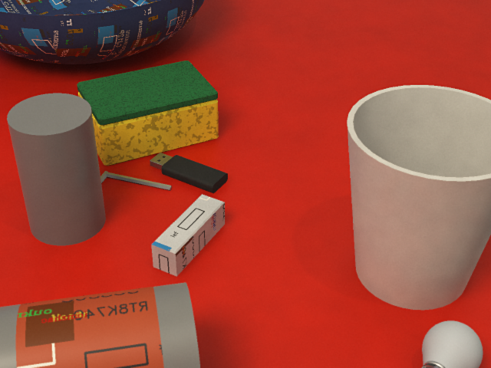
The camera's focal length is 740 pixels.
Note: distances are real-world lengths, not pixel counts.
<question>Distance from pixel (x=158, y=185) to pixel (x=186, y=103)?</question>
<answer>roughly 63 mm</answer>
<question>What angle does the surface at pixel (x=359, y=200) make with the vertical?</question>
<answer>roughly 8°</answer>
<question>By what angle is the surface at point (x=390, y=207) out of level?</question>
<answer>roughly 82°</answer>
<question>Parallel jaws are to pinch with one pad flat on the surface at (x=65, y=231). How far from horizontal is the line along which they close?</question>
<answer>roughly 0°</answer>
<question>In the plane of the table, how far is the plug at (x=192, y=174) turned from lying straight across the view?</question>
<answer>roughly 31°</answer>
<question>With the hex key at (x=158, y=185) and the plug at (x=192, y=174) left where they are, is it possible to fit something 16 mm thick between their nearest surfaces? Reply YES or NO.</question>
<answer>NO</answer>
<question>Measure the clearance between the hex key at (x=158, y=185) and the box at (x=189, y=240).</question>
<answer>roughly 35 mm</answer>
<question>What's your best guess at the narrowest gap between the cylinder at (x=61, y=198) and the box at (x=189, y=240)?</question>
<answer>roughly 47 mm</answer>
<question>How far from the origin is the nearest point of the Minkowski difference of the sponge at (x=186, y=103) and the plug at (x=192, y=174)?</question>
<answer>roughly 6 mm</answer>
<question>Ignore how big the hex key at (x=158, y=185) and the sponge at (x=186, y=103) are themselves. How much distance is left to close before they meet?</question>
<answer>roughly 8 mm</answer>
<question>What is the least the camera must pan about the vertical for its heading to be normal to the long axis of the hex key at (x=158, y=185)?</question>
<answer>roughly 18°</answer>
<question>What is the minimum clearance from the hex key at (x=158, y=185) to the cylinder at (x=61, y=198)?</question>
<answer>roughly 11 mm</answer>
